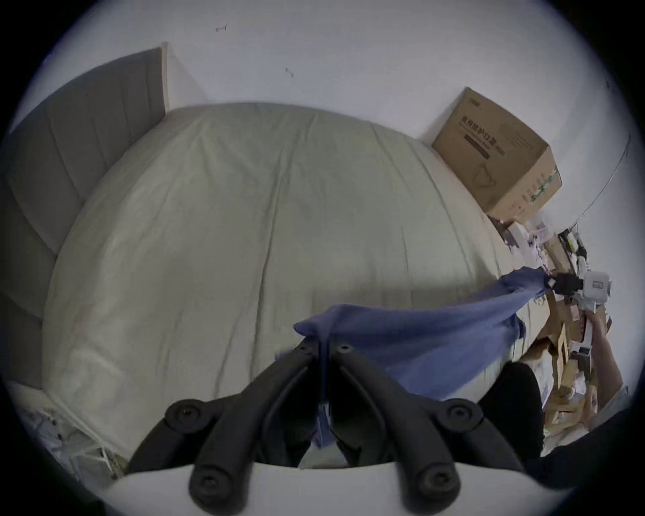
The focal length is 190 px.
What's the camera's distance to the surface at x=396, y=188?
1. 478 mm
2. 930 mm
1
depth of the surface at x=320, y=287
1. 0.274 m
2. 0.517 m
1
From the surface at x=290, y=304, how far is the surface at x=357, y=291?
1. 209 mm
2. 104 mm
2
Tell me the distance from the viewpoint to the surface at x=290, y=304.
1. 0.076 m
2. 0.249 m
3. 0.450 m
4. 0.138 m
2
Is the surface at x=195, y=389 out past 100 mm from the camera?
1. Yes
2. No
1
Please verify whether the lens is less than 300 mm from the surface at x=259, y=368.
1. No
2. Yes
2
